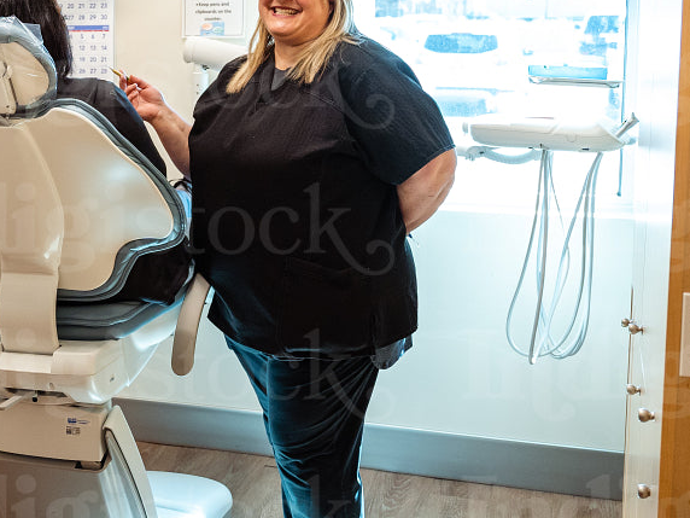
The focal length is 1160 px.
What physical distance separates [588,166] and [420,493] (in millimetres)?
1083

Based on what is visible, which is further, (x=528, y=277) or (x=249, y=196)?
(x=528, y=277)

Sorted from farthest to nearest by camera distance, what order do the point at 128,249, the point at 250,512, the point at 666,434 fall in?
the point at 250,512 → the point at 128,249 → the point at 666,434

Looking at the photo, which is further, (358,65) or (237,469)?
(237,469)

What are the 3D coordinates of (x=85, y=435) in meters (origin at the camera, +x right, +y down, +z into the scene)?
(-0.54, 0.37, 2.40)

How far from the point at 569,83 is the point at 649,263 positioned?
1222 millimetres

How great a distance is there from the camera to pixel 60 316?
7.76 feet

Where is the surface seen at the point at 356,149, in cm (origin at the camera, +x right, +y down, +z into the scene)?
(2, -23, 247)

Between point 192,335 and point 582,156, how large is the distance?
5.03ft

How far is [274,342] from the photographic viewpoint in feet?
8.34

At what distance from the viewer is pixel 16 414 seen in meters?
2.43

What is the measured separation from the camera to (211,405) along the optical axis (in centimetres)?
387

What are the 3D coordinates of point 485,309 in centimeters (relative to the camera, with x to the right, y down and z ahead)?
(41, 15, 363)

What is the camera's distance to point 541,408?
12.0 feet

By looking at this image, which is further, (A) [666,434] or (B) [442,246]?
(B) [442,246]

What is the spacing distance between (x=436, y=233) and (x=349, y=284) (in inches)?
44.6

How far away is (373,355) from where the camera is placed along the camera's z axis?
2.59 meters

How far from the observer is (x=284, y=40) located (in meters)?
2.58

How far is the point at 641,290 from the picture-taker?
7.78ft

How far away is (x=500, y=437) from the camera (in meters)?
3.69

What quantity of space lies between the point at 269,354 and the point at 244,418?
4.37 ft

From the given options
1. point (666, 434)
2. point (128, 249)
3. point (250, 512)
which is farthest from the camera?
point (250, 512)

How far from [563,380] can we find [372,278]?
1270mm
